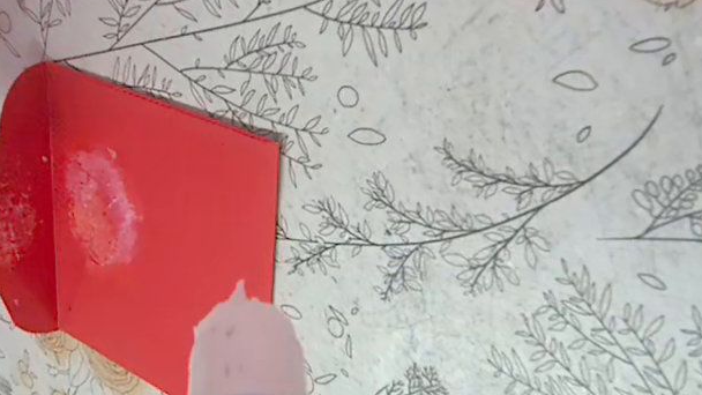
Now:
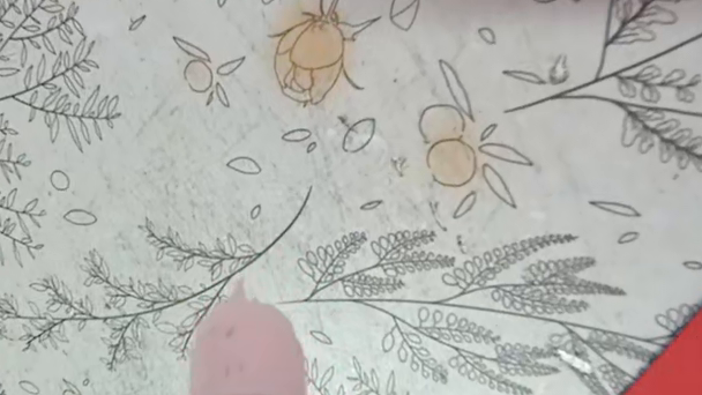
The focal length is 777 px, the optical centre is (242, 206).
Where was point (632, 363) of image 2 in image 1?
out of view
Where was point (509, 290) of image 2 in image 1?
out of view
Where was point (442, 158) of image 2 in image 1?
out of view
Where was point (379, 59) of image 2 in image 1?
out of view
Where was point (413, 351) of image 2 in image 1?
out of view
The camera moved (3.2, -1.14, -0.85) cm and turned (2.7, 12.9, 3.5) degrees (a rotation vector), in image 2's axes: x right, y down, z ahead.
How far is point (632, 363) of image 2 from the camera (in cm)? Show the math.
In image 1: out of view, so can't triangulate
Depth ≈ 16.6 cm
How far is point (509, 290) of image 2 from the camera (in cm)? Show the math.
In image 1: out of view, so can't triangulate
Depth ≈ 17.4 cm
